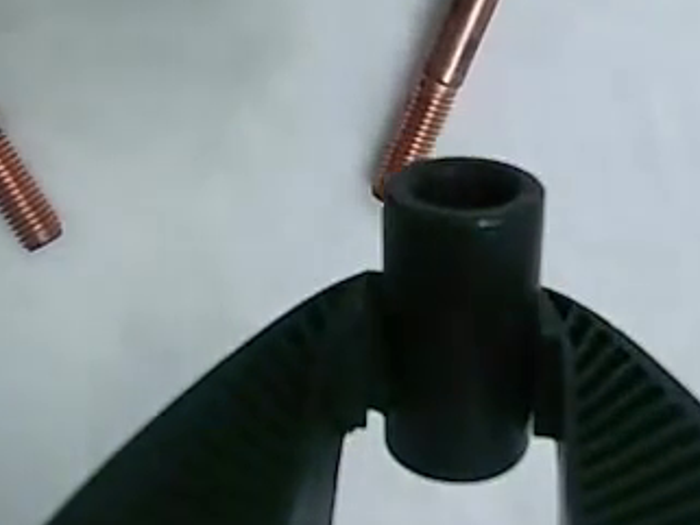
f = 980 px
depth to the spot at (153, 336) (mm) = 233
the spot at (476, 136) depth value (mm) = 214
depth to the spot at (68, 286) (mm) = 233
dist the spot at (321, 101) to the spot at (162, 114) (mm) = 35
est. distance the spot at (476, 136) to the spot at (493, 221) (mm) = 104
